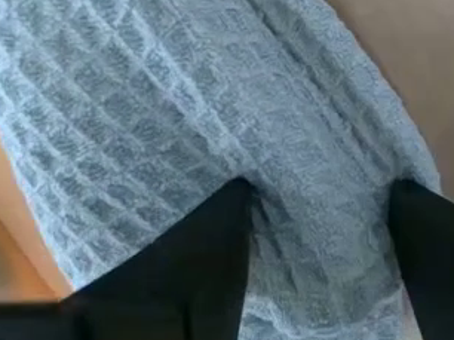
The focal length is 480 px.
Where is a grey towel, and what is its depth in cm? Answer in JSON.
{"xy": [175, 73], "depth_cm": 9.7}
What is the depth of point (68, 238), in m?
0.111
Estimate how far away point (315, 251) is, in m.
0.100
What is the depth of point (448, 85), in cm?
9.7
